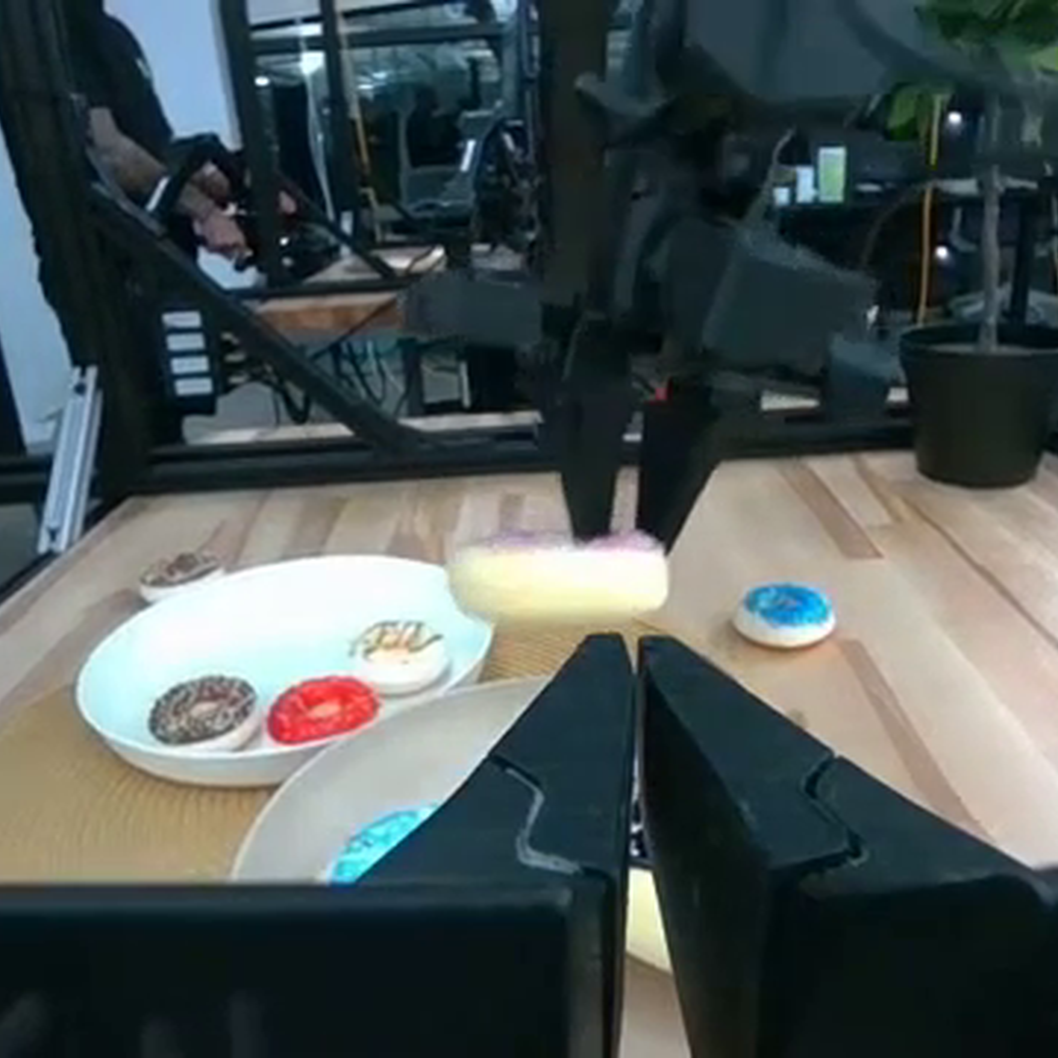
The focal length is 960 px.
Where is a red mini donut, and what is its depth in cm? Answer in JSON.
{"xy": [321, 706], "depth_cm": 40.8}
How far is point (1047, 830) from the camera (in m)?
0.340
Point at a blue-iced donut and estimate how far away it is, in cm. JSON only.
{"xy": [786, 615], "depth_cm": 47.7}
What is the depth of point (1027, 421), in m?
0.641
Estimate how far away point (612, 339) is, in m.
0.327
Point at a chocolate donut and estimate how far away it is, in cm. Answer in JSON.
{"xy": [204, 706], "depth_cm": 42.1}
